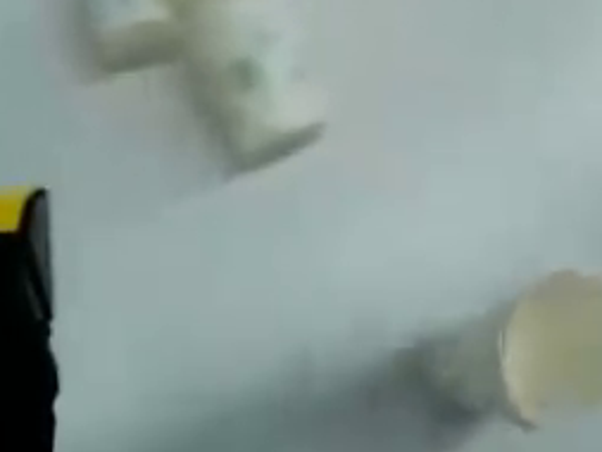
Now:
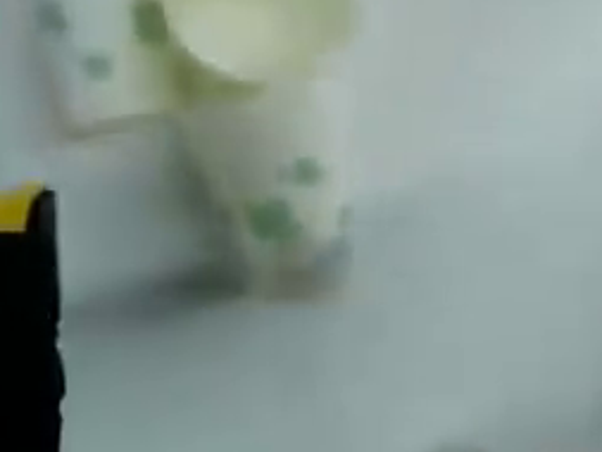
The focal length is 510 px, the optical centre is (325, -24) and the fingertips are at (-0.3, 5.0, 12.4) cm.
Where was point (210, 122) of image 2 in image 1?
[201, 21]
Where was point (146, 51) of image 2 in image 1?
out of view
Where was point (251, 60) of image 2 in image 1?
out of view
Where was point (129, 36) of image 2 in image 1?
out of view
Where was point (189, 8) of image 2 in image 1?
out of view
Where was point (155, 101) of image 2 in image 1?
[166, 14]
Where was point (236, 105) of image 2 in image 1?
[218, 3]
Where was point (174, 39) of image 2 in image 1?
out of view
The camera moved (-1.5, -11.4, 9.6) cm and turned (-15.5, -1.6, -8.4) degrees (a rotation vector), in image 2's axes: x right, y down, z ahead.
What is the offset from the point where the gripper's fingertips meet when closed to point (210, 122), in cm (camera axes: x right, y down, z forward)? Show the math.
Match in image 1: (201, 21)
Lens distortion: small
Without the rotation = (201, 21) rotated by (15.5, 1.6, 8.4) degrees = (219, -135)
Shift in y = -135 - 122 = -257 px
Pixels from centre = -135 - (-24) = -111 px
Depth = (focal length * move down - pixels from centre * move ahead) / shift = (510 * (-11.4) - (-111) * 9.6) / (-257) = (-5814 - (-1065.6)) / (-257) = -4748.4 / (-257) = 18.5 cm
Right of the camera ~ -4.3 cm
Down from the camera ~ 5.5 cm
From the fingertips = (right, down, depth) - fingertips = (-4.3, 5.5, 18.5) - (-0.3, 5.0, 12.4) = (-4.0, 0.5, 6.1) cm
Would the fingertips close on that exact spot? no
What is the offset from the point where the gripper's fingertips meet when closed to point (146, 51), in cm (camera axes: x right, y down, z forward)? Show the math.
Match in image 1: out of view, so can't triangulate
Depth by eye ~ 18.4 cm
Right of the camera ~ -6.8 cm
Down from the camera ~ 2.8 cm
From the fingertips = (right, down, depth) - fingertips = (-6.8, 2.8, 18.4) - (-0.3, 5.0, 12.4) = (-6.5, -2.2, 6.0) cm
Would the fingertips close on that exact spot? no
